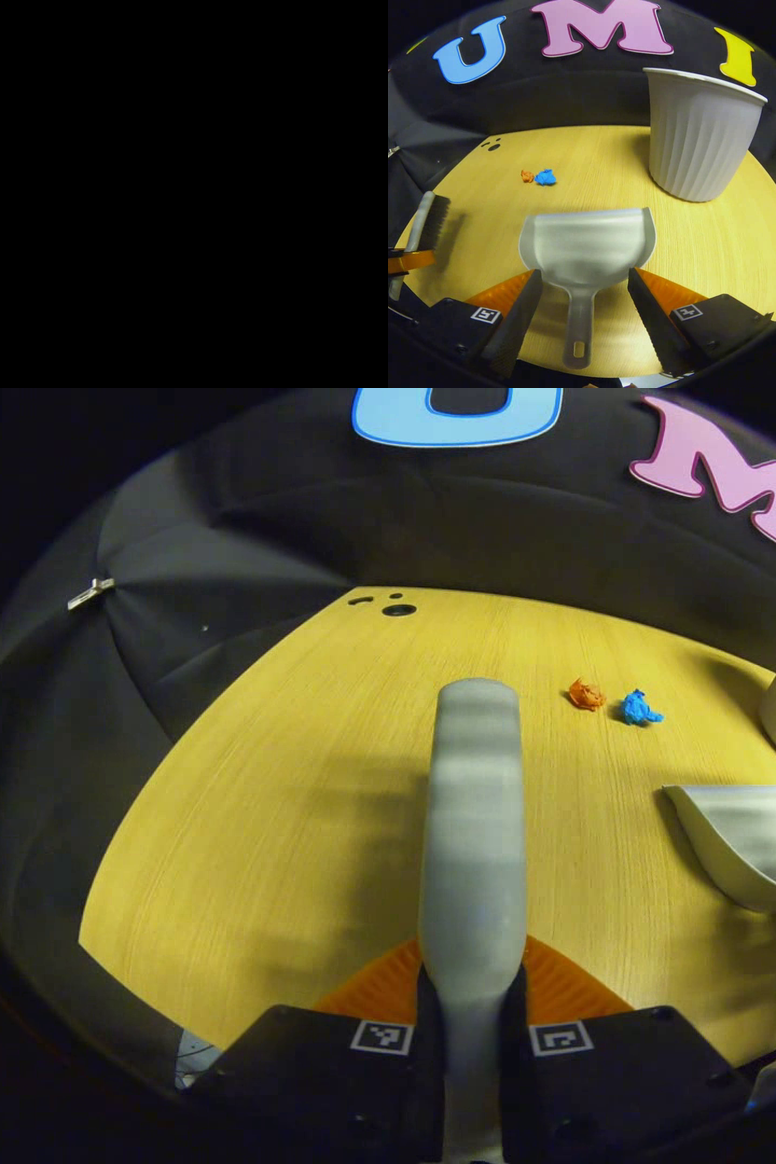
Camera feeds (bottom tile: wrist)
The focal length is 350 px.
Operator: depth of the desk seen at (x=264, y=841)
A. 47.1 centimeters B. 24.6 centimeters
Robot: B. 24.6 centimeters
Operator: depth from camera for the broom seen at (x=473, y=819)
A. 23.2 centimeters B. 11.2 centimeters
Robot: B. 11.2 centimeters
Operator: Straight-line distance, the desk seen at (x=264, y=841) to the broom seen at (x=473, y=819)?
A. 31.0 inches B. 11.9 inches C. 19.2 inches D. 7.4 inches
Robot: D. 7.4 inches
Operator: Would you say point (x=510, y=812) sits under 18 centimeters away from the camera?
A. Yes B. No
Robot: A. Yes
